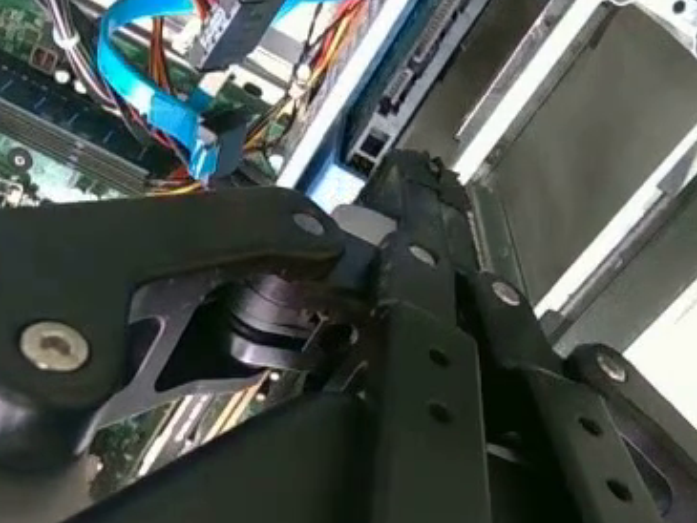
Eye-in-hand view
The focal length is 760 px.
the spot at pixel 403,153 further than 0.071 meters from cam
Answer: Yes
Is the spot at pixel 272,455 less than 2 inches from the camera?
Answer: No
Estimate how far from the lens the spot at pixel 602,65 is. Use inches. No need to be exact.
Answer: 12
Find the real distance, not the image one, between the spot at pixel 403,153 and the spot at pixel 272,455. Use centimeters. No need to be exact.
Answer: 9
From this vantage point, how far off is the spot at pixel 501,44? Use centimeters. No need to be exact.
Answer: 19
